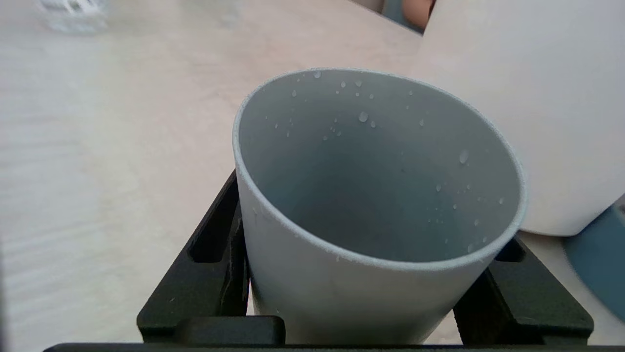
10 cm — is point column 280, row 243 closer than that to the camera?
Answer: yep
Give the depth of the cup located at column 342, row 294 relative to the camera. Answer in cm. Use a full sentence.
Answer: From the viewpoint of this photo, the cup located at column 342, row 294 is 6.0 cm away.
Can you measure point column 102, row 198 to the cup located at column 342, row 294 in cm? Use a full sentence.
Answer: The actual distance between point column 102, row 198 and the cup located at column 342, row 294 is close to 21.9 cm.
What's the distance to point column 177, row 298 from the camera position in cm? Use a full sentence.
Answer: Relative to the camera, point column 177, row 298 sits at a depth of 6.8 cm.
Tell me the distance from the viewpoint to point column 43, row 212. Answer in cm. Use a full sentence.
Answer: The camera depth at point column 43, row 212 is 20.3 cm.
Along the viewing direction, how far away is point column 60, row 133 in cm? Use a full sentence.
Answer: The z-distance from the camera to point column 60, row 133 is 26.1 cm.
